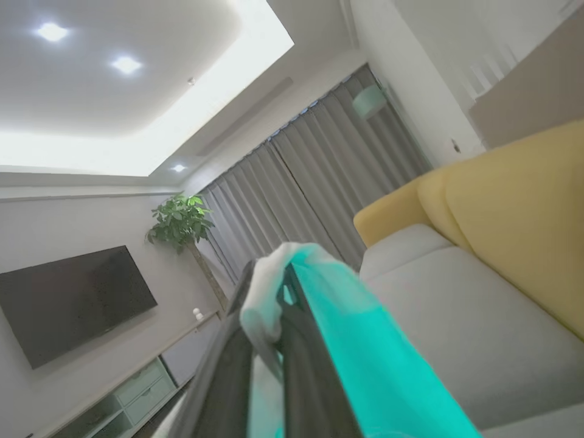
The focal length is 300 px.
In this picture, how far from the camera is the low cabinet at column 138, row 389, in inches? Estimated at 81.3 in.
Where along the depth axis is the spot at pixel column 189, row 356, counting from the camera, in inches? I'd estimate 102.4 in.
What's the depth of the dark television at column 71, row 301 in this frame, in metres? 2.195 m.
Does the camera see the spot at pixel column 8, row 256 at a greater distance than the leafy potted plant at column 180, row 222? No.
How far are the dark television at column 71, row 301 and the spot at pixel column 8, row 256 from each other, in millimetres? 578 mm or so.
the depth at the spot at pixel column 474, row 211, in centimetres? 103.9 cm, roughly.
